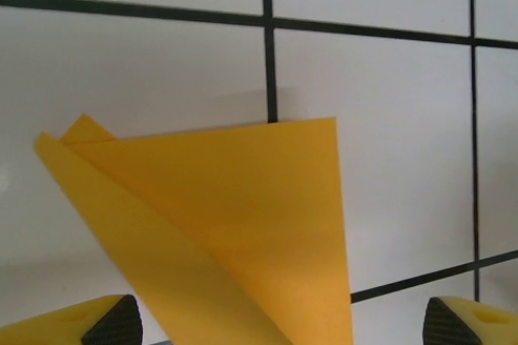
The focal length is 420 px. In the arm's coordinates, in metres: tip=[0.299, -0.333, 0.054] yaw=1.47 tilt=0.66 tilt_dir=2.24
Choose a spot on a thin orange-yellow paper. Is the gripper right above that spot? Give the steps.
Thin orange-yellow paper: at (251, 193)
Going straight down, the gripper lands at: (220, 272)
Error right in the image: about 0.012 m
Error up in the image: about 0.024 m
Image right, in the arm's axes = (cos(yaw), sin(yaw)) = (cos(1.47), sin(1.47)) = (0.101, 0.995)
Image up, in the arm's axes = (-sin(yaw), cos(yaw)) = (-0.995, 0.101)
Move = error right * image right + error up * image up = 0.012 * (0.101, 0.995) + 0.024 * (-0.995, 0.101) = (-0.023, 0.014) m
New position = tip + move = (0.299, -0.333) + (-0.023, 0.014) = (0.276, -0.319) m
Distance to move = sqrt((-0.023)^2 + 0.014^2) = 0.027 m
Lined up (within 0.02 m)? 0.027 >= 0.02, so no
